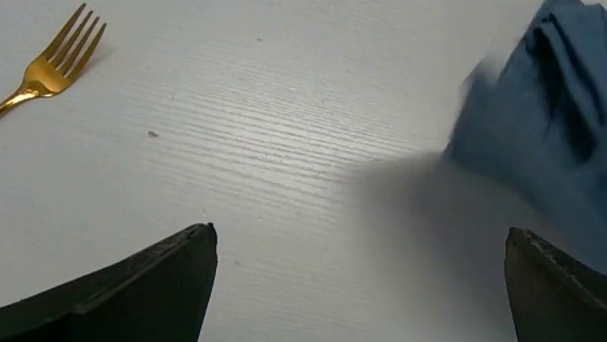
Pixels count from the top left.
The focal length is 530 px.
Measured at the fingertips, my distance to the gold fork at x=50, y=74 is 0.295 m.
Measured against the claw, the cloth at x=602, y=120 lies right.
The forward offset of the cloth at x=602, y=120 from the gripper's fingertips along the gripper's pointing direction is 0.206 m.
